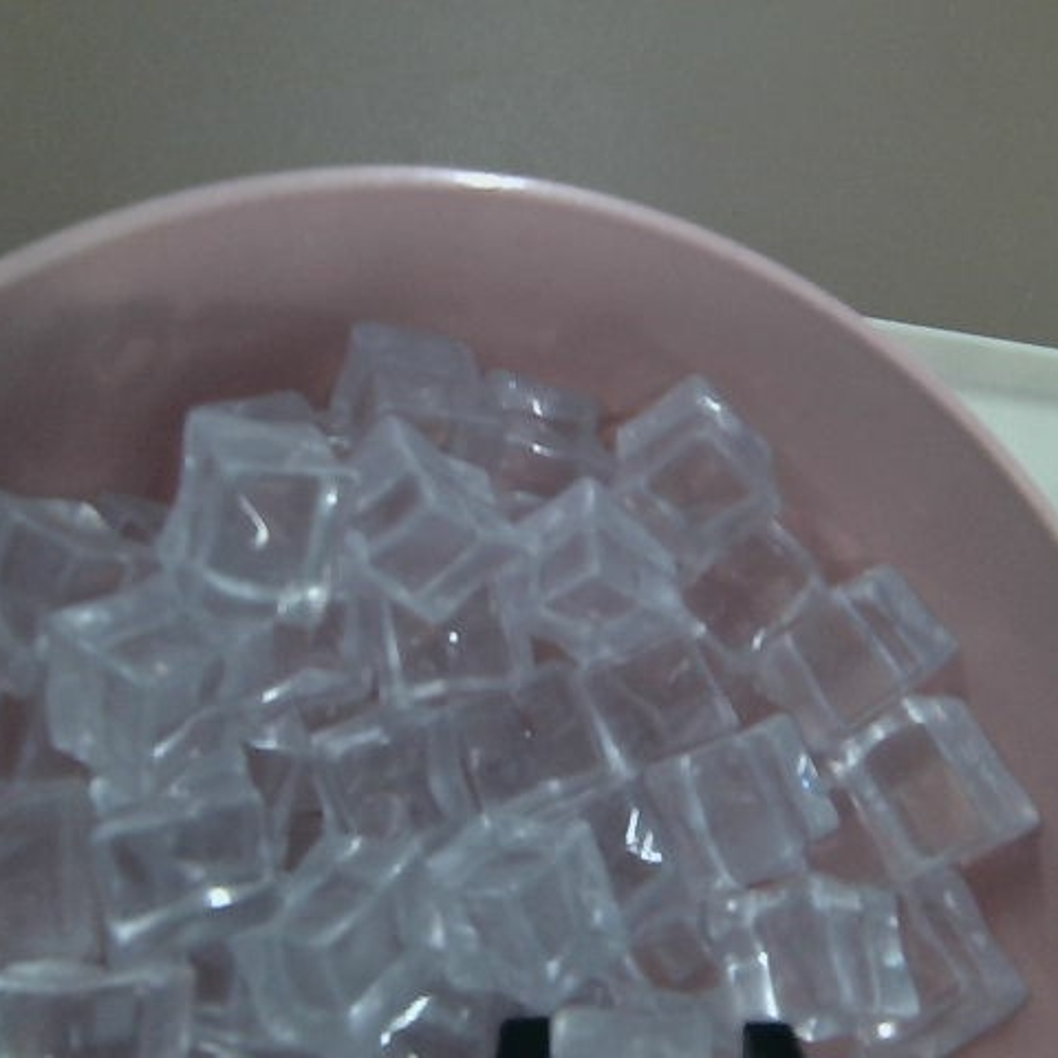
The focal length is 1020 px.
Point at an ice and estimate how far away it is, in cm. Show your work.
Location: (935, 794)
Edge pixels: (889, 713), (973, 858)
Apparent span = √((973 − 889)² + (858 − 713)²) = 168 px
True span ≈ 3.1 cm
Depth = focal length × true span ÷ apparent span = 1020 × 3.1 ÷ 168 = 18.8 cm
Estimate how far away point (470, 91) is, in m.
0.282
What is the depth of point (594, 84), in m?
0.295
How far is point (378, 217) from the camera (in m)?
0.174
